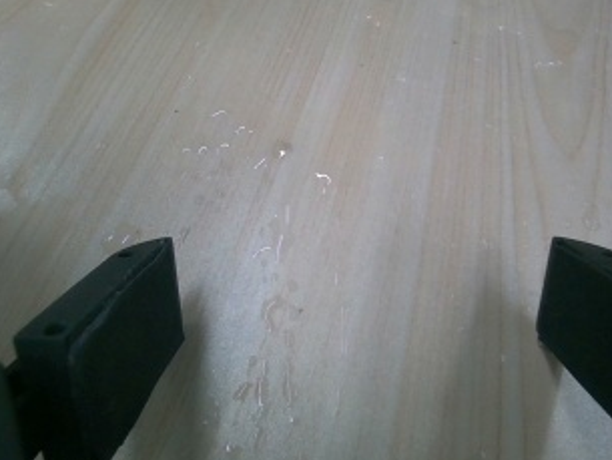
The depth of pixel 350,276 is 10.7 cm.
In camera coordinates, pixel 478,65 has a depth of 14.2 cm.
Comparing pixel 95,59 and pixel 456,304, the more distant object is pixel 95,59.
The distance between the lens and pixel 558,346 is 8.7 cm.
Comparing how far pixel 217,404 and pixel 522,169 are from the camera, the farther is pixel 522,169.
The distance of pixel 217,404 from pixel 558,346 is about 7.2 cm.
